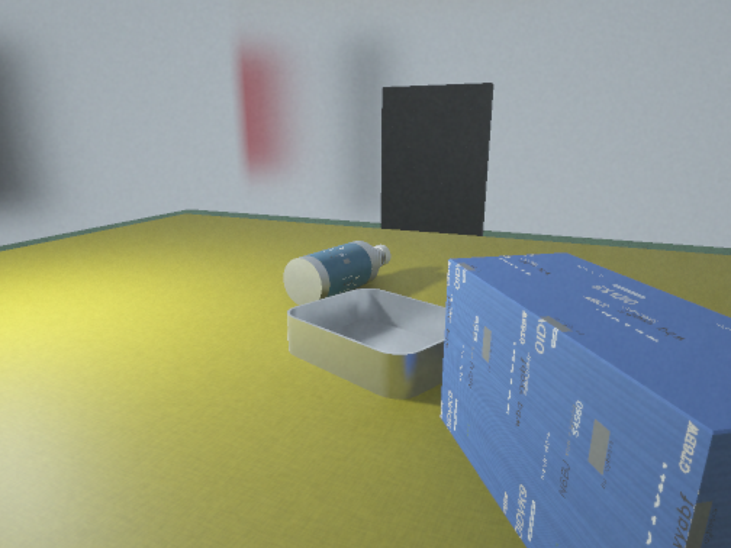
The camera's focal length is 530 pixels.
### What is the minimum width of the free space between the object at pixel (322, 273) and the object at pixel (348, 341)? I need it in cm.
5.6 centimeters

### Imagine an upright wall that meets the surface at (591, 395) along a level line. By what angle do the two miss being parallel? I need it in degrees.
0 degrees

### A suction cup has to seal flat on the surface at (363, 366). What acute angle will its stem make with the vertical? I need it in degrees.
90 degrees

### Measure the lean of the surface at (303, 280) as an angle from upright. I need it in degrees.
0 degrees

